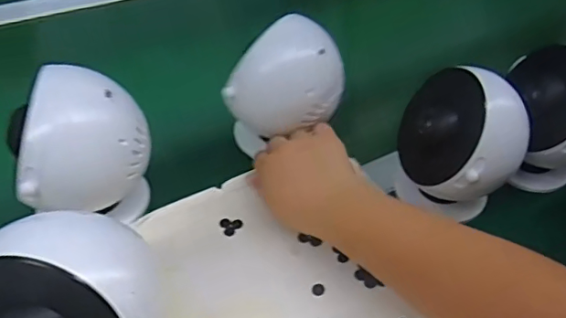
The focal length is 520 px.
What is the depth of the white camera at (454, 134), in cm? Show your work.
Edge pixels: (462, 65), (462, 222)
Physical size ≈ 13.0 cm
Size in the image = 222 - 65 = 157 px
Distance from the camera = focal length * physical size / size in the image = 520 * 13.0 / 157 = 43.1 cm
